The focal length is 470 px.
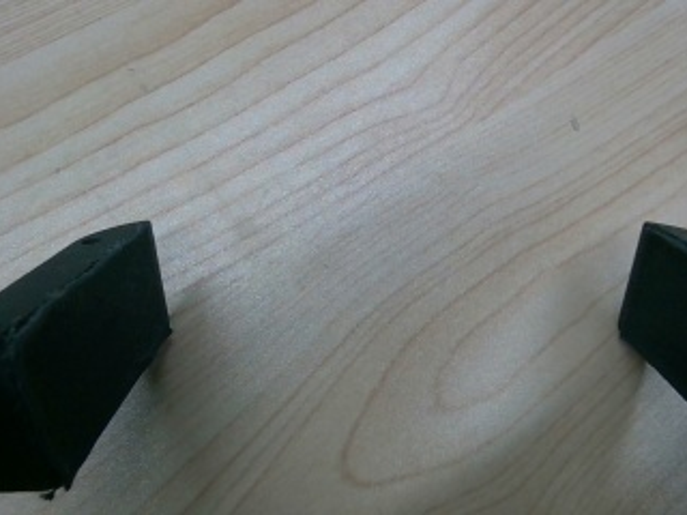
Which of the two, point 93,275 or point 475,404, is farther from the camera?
point 475,404

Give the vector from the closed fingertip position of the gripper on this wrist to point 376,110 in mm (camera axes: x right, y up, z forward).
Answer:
(-1, 32, 9)

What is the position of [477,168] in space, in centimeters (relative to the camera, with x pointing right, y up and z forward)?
(3.2, 2.1, 11.0)

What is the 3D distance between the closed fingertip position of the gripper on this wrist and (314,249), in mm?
17

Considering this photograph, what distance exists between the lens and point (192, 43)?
0.411ft

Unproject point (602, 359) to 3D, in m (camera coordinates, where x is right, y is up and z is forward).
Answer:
(0.053, -0.021, 0.092)

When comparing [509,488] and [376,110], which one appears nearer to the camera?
[509,488]

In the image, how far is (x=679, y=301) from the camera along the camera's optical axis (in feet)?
0.23

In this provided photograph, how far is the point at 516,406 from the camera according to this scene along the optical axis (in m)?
0.09

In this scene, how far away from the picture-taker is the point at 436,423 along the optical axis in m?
0.09

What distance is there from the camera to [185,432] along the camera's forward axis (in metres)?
0.09

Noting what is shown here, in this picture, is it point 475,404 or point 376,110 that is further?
point 376,110

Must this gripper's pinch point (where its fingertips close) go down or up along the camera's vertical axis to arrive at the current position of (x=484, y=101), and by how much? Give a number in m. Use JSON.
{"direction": "up", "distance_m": 0.035}

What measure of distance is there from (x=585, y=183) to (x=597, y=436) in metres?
0.06

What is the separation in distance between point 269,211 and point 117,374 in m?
0.05

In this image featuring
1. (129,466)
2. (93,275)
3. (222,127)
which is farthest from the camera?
(222,127)

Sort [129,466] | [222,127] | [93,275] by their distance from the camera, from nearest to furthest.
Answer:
[93,275] < [129,466] < [222,127]

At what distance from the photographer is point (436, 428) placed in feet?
0.29

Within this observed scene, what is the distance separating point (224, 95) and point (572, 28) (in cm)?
9.6

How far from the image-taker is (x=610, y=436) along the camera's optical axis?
8.7 cm

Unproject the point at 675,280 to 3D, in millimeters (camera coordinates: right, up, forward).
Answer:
(51, -4, 69)

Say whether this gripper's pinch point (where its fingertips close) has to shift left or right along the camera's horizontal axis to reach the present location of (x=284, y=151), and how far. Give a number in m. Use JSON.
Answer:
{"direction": "left", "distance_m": 0.024}

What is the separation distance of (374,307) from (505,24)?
3.49 inches

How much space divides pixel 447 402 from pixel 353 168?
56 millimetres

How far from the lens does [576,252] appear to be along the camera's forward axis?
101 millimetres

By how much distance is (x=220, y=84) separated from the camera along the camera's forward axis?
4.73 inches

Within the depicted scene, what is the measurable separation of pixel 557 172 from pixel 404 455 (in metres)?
0.07
